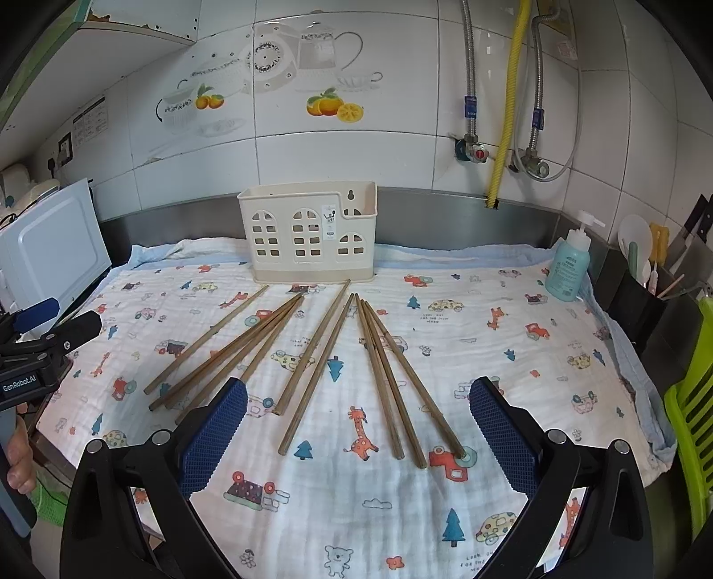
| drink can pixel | Not in frame. |
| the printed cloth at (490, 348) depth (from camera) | 30.4 cm. |
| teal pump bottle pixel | (571, 267) |
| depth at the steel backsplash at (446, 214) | 48.0 cm. |
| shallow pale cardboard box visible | No. |
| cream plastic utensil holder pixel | (308, 238) |
